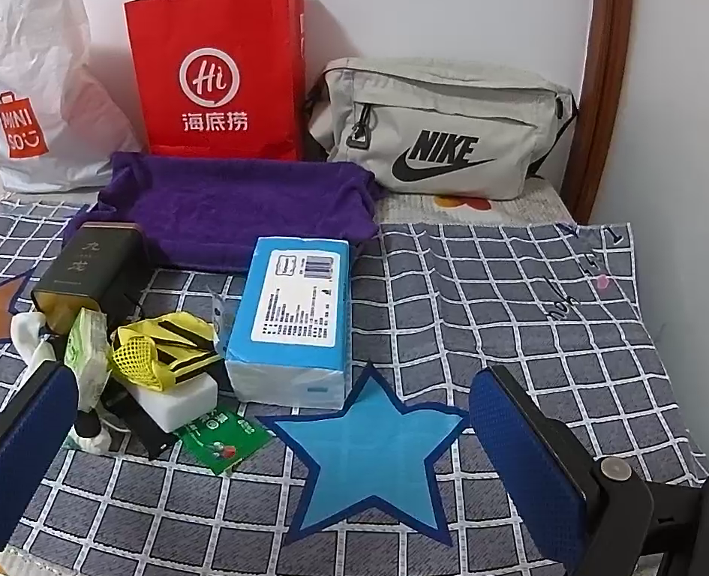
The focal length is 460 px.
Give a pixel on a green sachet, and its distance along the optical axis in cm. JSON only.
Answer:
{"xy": [223, 435], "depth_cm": 33.4}

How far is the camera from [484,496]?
1.024ft

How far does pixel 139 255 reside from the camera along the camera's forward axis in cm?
44.4

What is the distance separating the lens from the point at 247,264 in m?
0.473

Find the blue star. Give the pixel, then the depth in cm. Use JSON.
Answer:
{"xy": [374, 447], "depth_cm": 34.1}

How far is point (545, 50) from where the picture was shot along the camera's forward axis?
650 millimetres

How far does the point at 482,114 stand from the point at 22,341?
1.997 ft

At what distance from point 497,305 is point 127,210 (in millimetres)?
480

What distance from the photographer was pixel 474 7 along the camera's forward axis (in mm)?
607

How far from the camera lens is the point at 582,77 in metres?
0.677

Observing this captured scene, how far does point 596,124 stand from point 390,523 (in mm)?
706

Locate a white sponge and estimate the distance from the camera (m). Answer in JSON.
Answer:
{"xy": [175, 400], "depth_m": 0.312}

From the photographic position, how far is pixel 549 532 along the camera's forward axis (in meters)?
0.075

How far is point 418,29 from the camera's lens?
0.631 metres

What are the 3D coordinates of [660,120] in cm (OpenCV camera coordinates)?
(46.4, -22.2, 54.0)

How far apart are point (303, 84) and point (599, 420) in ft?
1.904

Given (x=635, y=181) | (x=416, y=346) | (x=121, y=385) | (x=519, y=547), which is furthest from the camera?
(x=635, y=181)

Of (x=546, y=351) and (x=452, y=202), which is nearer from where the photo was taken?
(x=546, y=351)

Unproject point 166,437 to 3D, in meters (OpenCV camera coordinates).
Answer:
(-0.140, 0.120, 0.325)

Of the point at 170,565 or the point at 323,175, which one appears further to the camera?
the point at 323,175
